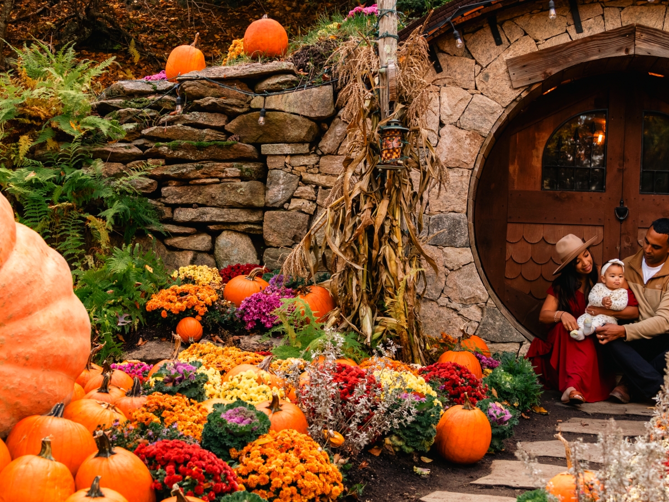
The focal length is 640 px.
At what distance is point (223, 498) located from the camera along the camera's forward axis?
2180mm

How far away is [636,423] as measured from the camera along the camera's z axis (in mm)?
4232

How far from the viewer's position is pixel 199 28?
9.85m

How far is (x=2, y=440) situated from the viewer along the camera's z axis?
92.8 inches

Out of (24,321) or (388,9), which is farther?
(388,9)

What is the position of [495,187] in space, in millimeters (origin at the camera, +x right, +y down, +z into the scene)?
(1457, -571, 5773)

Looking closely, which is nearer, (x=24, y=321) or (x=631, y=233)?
(x=24, y=321)

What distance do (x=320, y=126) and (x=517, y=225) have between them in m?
1.98

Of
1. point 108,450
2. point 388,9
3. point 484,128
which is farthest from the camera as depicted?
point 484,128

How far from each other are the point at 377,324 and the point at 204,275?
1.66 m

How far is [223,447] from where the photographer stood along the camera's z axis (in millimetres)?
2602

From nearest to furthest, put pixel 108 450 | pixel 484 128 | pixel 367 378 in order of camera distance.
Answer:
pixel 108 450 < pixel 367 378 < pixel 484 128

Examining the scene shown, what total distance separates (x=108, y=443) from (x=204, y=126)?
3764mm

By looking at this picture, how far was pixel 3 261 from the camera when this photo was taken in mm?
2350

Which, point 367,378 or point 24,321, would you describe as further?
point 367,378

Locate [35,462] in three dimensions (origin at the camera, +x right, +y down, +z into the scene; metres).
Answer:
(-0.96, 0.68, 2.07)

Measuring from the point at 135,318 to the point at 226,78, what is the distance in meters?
2.23

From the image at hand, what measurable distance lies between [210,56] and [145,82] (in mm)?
3575

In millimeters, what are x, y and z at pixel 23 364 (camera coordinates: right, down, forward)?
(-1141, 417, 2360)

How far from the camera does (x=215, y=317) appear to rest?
481cm

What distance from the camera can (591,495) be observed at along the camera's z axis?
195 centimetres

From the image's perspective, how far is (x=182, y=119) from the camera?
5534 mm

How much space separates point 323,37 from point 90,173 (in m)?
2.46
